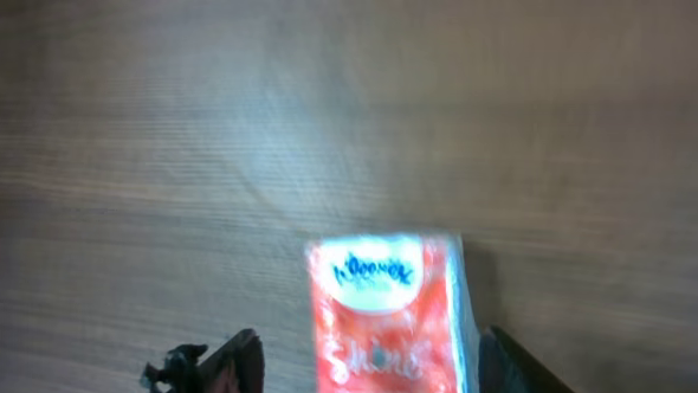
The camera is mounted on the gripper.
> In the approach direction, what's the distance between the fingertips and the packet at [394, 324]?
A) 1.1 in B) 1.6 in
A
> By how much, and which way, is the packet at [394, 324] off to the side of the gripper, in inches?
Right: 0.3 in
